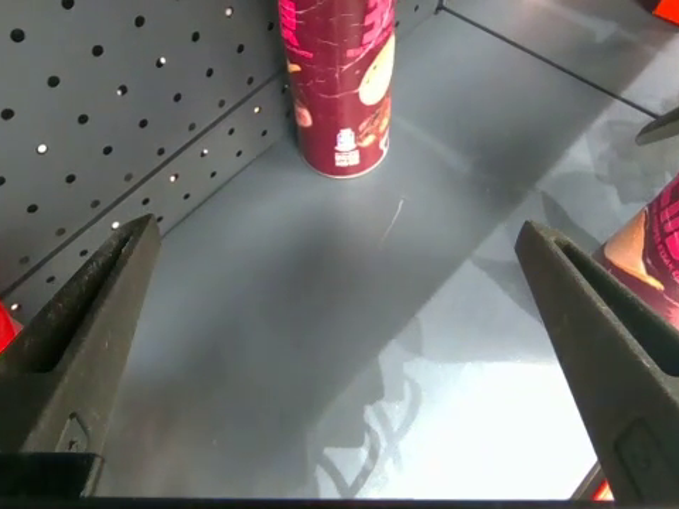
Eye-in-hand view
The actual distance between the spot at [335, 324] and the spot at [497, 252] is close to 11.1 cm.
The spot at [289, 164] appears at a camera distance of 33.0 cm.
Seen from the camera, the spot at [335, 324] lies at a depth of 28.0 cm.
